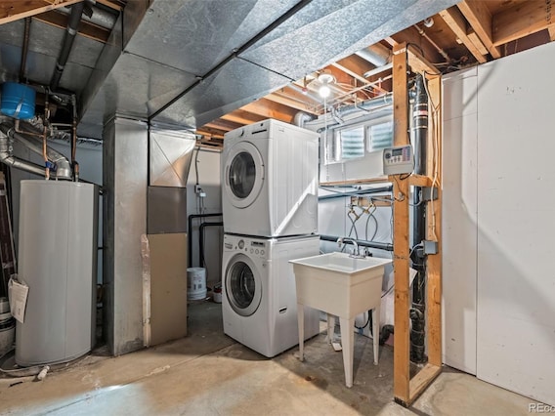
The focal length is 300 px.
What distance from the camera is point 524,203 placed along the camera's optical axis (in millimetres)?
2016

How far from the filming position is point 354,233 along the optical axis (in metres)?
3.28

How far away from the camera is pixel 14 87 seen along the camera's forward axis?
2.37 meters

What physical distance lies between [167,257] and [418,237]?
2.28 meters

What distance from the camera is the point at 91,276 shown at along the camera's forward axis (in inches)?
105

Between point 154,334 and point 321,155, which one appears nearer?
point 154,334

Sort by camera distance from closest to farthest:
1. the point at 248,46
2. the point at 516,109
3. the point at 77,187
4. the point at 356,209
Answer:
1. the point at 248,46
2. the point at 516,109
3. the point at 77,187
4. the point at 356,209

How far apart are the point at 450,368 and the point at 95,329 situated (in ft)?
10.1

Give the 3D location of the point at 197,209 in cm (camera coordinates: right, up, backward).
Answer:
(-130, -2, -488)

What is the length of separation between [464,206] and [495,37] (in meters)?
1.22

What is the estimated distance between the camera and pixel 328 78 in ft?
8.20

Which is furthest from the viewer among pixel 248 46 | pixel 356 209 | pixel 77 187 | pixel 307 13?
pixel 356 209

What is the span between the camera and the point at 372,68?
271cm

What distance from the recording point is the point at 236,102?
237 centimetres

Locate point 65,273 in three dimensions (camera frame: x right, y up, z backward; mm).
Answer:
(-1758, -548, -2488)

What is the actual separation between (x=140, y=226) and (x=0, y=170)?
1.48 meters

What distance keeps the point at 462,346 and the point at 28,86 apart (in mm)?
4044

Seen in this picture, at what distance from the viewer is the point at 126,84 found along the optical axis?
2010mm

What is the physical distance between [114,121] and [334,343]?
2.82 metres

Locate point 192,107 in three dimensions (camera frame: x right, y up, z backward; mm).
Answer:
(-701, 831, -2477)

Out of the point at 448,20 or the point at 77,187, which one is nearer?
the point at 448,20

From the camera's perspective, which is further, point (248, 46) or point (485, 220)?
point (485, 220)

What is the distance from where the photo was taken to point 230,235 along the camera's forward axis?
291cm
